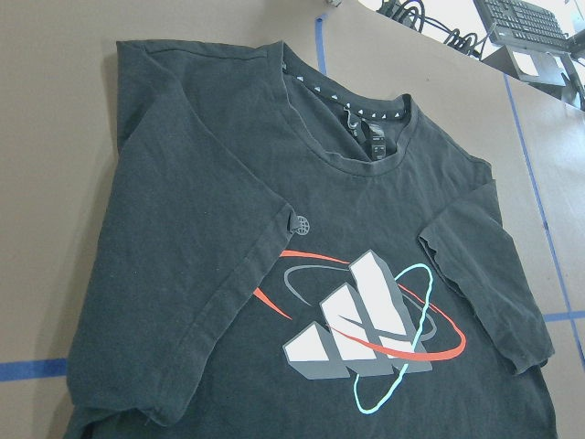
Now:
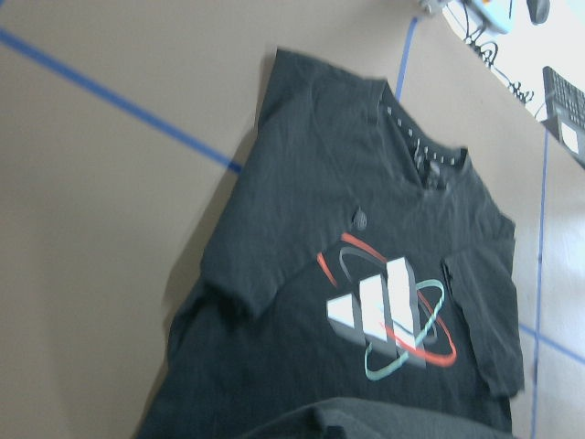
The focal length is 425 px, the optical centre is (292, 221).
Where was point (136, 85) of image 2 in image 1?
out of view
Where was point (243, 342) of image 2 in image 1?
out of view
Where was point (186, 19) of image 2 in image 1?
out of view
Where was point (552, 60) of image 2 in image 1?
out of view
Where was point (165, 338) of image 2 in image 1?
out of view
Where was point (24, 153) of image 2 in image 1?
out of view
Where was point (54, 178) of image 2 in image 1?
out of view
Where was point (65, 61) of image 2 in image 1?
out of view
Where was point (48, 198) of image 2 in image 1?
out of view
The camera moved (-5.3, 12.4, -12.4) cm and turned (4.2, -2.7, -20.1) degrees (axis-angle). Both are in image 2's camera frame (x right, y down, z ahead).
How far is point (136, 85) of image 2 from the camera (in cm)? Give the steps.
Same point in image 1: out of view, so can't triangulate
Depth ≈ 35.5 cm
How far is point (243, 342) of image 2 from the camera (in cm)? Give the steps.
Same point in image 1: out of view, so can't triangulate
Depth ≈ 37.5 cm
